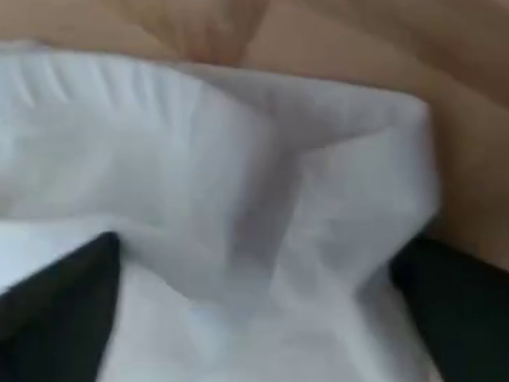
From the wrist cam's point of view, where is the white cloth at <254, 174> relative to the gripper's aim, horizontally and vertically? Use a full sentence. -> Aligning the claw with the white cloth at <254, 174> in the gripper frame takes 0.5 centimetres left and 2.1 centimetres up.
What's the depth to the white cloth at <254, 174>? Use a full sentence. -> From the lens, the white cloth at <254, 174> is about 10.1 centimetres away.
